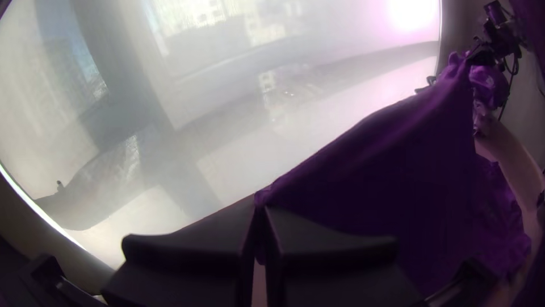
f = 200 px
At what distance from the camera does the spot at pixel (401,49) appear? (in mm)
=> It's 489 mm away.
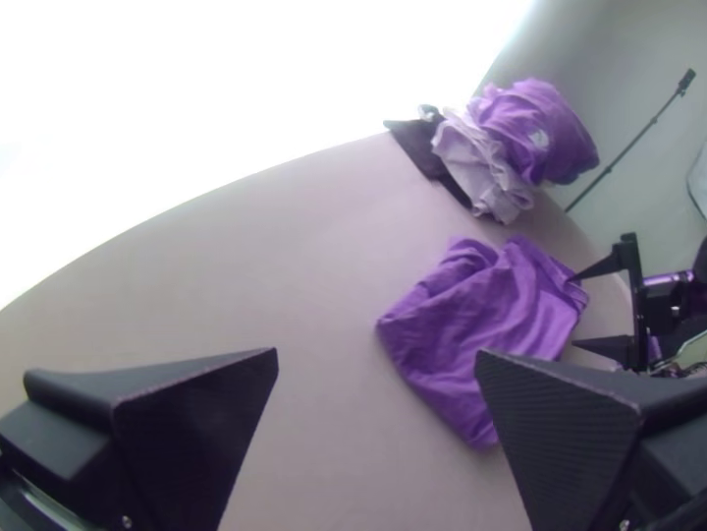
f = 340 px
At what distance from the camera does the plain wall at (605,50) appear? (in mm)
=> It's 1048 mm away.
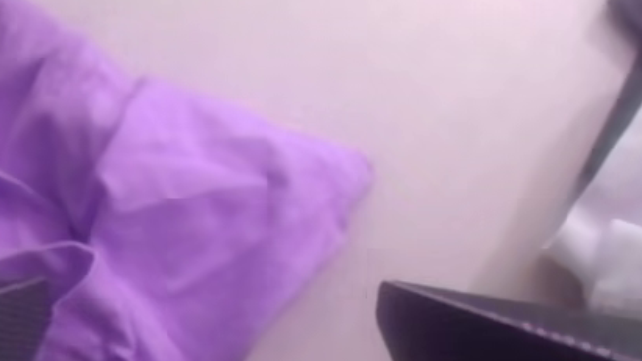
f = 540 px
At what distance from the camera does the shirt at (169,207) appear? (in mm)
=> It's 159 mm away.
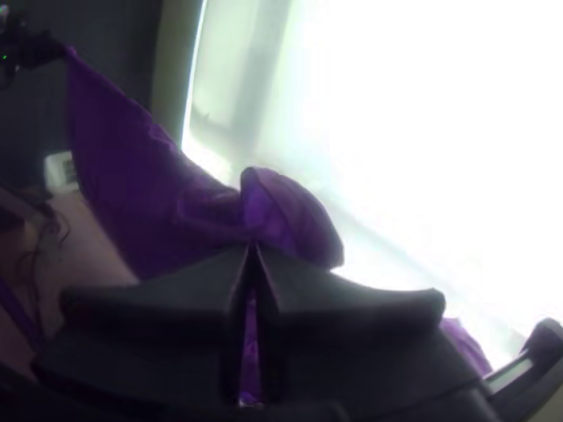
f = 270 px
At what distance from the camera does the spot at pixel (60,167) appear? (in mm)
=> It's 958 mm away.
